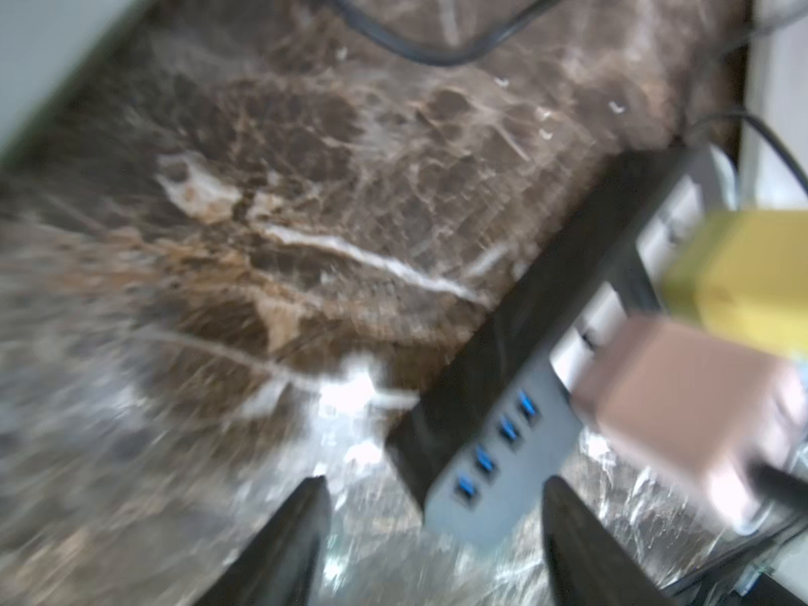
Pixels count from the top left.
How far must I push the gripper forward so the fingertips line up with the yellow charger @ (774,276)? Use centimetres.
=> 2.8 centimetres
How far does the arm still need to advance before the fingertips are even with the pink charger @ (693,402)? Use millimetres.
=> 9 millimetres
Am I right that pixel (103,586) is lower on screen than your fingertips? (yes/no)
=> yes
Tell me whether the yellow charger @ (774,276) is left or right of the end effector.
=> right
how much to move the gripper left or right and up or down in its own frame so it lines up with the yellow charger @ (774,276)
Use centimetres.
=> right: 9.9 centimetres, up: 5.0 centimetres
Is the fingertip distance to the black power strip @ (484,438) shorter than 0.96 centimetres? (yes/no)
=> no
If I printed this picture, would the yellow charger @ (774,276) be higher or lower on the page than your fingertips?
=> higher
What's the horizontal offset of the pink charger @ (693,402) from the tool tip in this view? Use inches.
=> right: 2.8 inches
